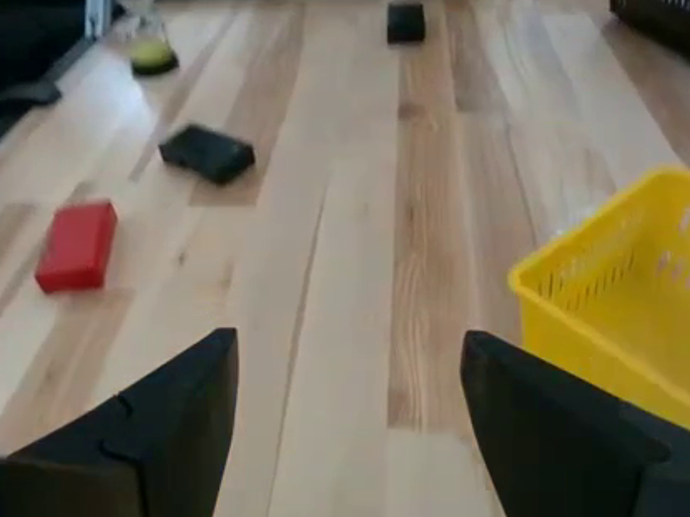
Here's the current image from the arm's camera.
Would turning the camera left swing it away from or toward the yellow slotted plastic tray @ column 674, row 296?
away from
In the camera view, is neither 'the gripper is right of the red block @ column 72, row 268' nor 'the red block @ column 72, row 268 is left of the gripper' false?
yes
